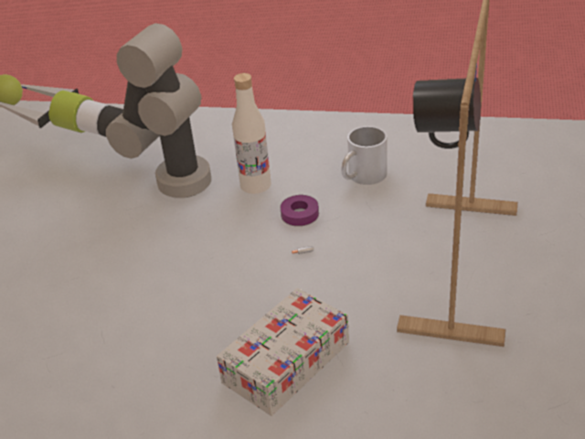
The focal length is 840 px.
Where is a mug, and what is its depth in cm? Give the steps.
Pixel: (366, 158)
Edge pixels: (364, 126), (364, 184)
Size in the image = 184 - 126 = 58 px
Physical size ≈ 11.0 cm
Distance = focal length × physical size / size in the image = 840 × 11.0 / 58 = 159.3 cm
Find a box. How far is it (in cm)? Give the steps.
Pixel: (283, 350)
Edge pixels: (237, 392), (328, 305)
Size in the image = √((328 - 237)² + (392 - 305)²) = 126 px
Physical size ≈ 18.5 cm
Distance = focal length × physical size / size in the image = 840 × 18.5 / 126 = 123.3 cm
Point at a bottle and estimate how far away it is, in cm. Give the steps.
Pixel: (249, 139)
Edge pixels: (233, 135), (265, 131)
Size in the image = √((265 - 233)² + (135 - 131)²) = 32 px
Physical size ≈ 6.0 cm
Distance = focal length × physical size / size in the image = 840 × 6.0 / 32 = 157.5 cm
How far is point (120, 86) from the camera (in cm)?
346.9
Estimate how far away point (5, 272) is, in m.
1.465
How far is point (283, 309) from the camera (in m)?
1.256
